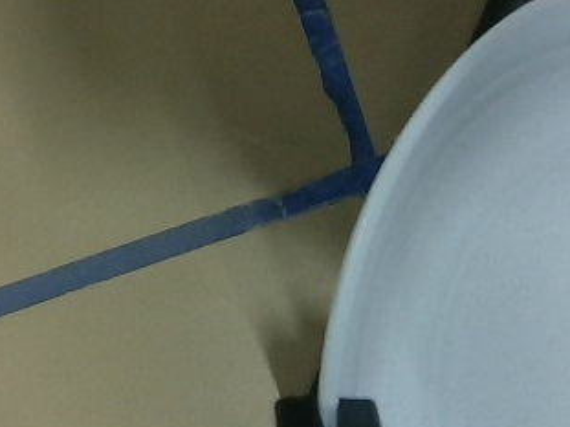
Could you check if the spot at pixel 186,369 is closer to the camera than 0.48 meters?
yep
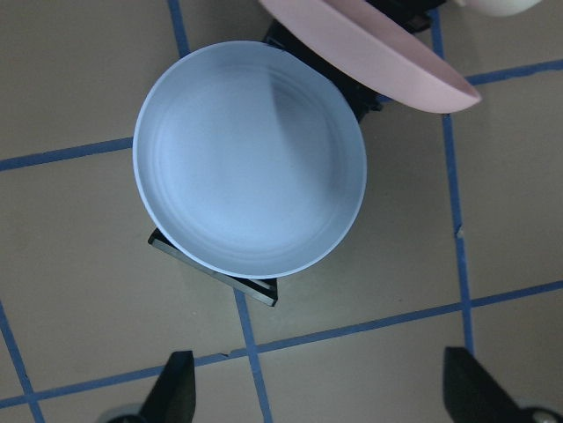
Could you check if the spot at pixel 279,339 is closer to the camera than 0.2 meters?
nope
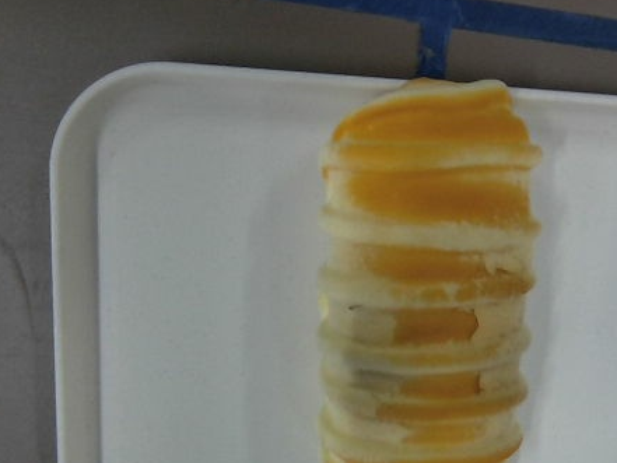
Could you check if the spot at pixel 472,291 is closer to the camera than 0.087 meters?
nope
